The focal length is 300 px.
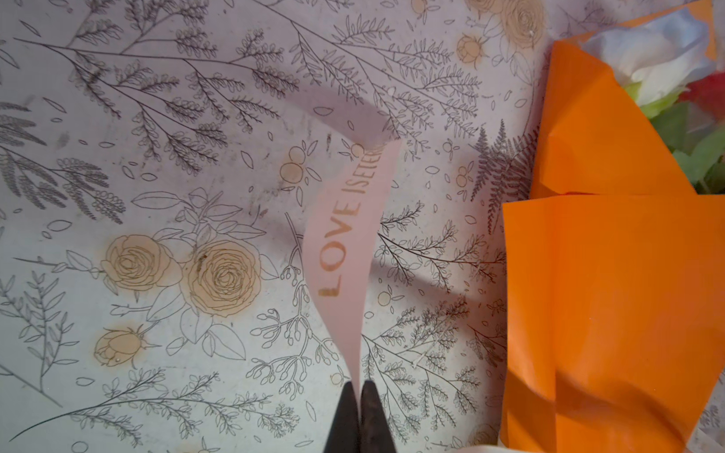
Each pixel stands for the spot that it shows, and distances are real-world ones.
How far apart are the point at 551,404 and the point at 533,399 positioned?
0.69 inches

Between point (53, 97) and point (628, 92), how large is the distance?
0.320 metres

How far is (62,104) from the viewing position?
13.4 centimetres

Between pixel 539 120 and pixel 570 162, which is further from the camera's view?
pixel 539 120

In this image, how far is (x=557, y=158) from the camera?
0.206m

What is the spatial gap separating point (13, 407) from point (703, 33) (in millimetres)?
409

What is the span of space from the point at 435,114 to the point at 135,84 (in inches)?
6.65

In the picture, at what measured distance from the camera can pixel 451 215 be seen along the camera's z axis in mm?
208

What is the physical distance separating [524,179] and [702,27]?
4.73 inches

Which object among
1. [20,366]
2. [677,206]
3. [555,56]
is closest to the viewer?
[20,366]

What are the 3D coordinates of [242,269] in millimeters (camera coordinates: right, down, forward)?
(-67, 22, 164)

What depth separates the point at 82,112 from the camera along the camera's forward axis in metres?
0.137

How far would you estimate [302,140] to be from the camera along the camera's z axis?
0.171 metres

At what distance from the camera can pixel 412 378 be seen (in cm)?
20.5

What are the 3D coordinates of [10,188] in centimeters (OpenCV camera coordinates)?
(-15.6, -1.6, 13.0)

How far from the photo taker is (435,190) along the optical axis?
0.203 meters

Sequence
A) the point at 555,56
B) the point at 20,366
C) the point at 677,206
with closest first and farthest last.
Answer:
the point at 20,366
the point at 677,206
the point at 555,56

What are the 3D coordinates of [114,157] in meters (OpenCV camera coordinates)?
(-0.119, -0.031, 0.142)

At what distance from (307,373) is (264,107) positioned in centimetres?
14.7

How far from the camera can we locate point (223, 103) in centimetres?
15.6

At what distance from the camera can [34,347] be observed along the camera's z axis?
13.6 cm

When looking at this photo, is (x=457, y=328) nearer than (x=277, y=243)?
No

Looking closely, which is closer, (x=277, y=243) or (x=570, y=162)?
(x=277, y=243)
